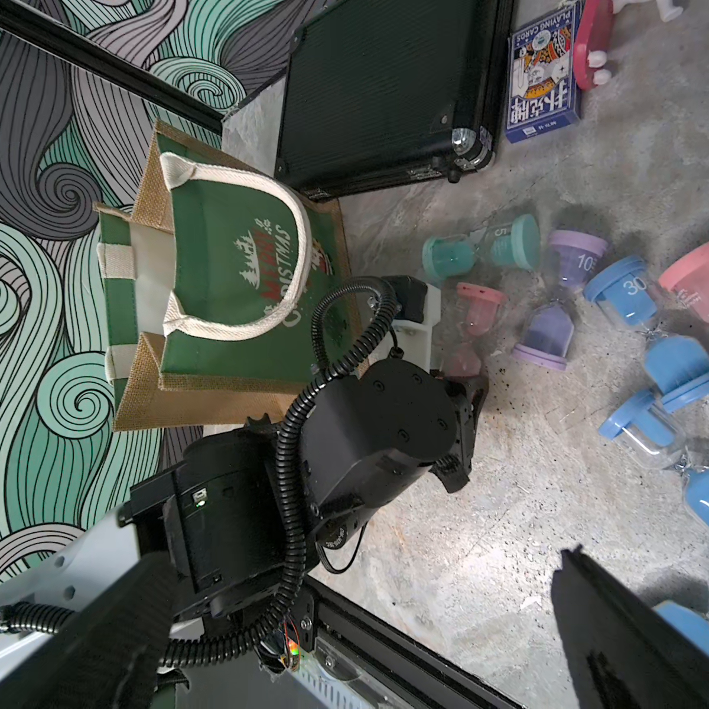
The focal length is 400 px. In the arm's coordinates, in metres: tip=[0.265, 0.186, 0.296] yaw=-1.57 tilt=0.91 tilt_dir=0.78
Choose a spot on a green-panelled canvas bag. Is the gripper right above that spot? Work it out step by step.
Green-panelled canvas bag: pixel (230, 295)
Spot straight below the gripper: (610, 463)
Gap right in the image ≈ -0.261 m
Gap up in the image ≈ 0.134 m
Image right, in the arm's axes = (cos(yaw), sin(yaw)) = (cos(-1.57), sin(-1.57)) = (0.001, -1.000)
Image up, in the arm's axes = (-sin(yaw), cos(yaw)) = (1.000, 0.001)
Move = gap right × image right + gap up × image up = -0.261 × (0.001, -1.000) + 0.134 × (1.000, 0.001) = (0.134, 0.261) m
New position = tip + move = (0.265, 0.186) + (0.134, 0.261) = (0.399, 0.447) m
Distance to move = √(0.134² + 0.261²) = 0.293 m
Lined up (within 0.02 m)? 0.293 ≥ 0.02, so no
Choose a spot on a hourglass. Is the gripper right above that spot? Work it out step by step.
Hourglass: pixel (474, 306)
Spot straight below the gripper: (610, 463)
Gap right in the image ≈ -0.105 m
Gap up in the image ≈ 0.133 m
Image right, in the arm's axes = (cos(yaw), sin(yaw)) = (cos(-1.57), sin(-1.57)) = (0.001, -1.000)
Image up, in the arm's axes = (-sin(yaw), cos(yaw)) = (1.000, 0.001)
Move = gap right × image right + gap up × image up = -0.105 × (0.001, -1.000) + 0.133 × (1.000, 0.001) = (0.133, 0.105) m
New position = tip + move = (0.265, 0.186) + (0.133, 0.105) = (0.398, 0.291) m
Distance to move = √(0.133² + 0.105²) = 0.169 m
Lined up (within 0.02 m)? 0.169 ≥ 0.02, so no
